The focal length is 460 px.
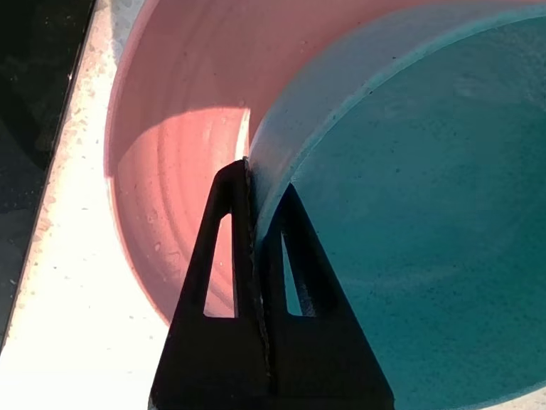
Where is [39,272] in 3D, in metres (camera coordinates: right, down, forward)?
(-0.104, 0.030, 0.194)

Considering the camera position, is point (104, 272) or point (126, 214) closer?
point (126, 214)

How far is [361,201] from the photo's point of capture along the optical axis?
0.565 ft

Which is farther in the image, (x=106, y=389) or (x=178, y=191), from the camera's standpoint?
(x=106, y=389)

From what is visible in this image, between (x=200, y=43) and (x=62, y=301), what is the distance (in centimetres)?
13.4

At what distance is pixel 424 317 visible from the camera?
0.179 m

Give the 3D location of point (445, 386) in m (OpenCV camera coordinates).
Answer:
(0.055, 0.059, 0.161)

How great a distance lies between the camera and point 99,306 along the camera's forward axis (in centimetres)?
20.5

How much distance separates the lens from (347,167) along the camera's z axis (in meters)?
0.165

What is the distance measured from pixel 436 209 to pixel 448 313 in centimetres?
3.8

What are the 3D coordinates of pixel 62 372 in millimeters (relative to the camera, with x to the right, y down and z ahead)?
(-109, 87, 228)

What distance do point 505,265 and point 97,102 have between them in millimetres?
155

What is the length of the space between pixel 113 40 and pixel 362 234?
111 millimetres

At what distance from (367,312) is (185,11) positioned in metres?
0.123

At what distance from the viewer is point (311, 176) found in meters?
0.161

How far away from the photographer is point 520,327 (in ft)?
0.549

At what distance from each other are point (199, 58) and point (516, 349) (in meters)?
0.140

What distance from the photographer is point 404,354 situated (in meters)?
0.170

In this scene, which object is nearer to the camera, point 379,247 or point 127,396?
point 379,247

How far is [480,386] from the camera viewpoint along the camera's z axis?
0.521 ft

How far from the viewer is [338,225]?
17.3 centimetres
